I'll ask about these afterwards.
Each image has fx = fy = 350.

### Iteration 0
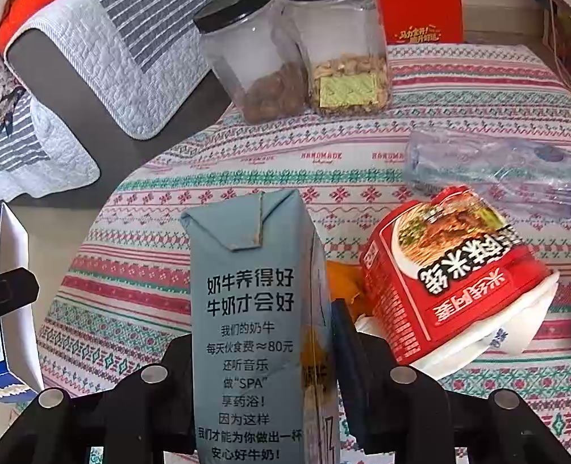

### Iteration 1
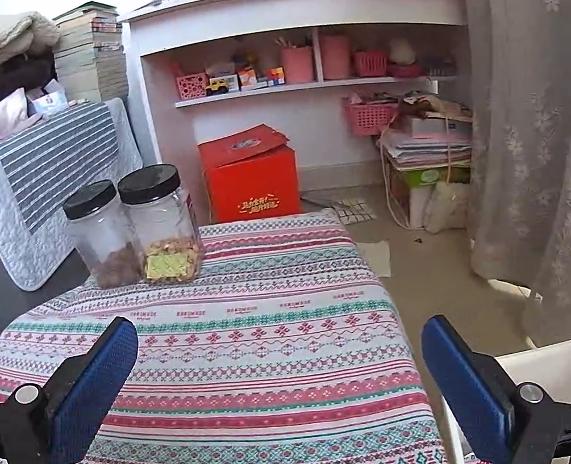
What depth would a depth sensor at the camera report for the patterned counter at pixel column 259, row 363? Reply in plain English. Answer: Maybe 14.6 in.
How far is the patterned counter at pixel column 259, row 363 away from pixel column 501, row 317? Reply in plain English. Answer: Approximately 24.0 in.
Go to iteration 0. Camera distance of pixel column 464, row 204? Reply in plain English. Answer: Around 7.3 in.
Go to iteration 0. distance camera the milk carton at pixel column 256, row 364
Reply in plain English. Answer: 2.8 in, roughly.
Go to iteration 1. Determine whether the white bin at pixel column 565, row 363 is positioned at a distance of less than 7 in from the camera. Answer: no
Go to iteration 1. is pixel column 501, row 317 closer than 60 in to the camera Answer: yes
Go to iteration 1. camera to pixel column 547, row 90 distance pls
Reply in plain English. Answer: 19.3 in from the camera.
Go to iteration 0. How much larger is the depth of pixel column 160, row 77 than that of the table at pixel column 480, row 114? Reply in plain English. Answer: Something like 10.7 in.
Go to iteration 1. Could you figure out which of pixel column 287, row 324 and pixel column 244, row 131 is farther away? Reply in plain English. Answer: Pixel column 244, row 131 is further away.
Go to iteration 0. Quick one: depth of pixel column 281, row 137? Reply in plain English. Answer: 15.1 in or so.
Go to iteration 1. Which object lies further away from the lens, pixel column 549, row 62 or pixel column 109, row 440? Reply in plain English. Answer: Pixel column 549, row 62.
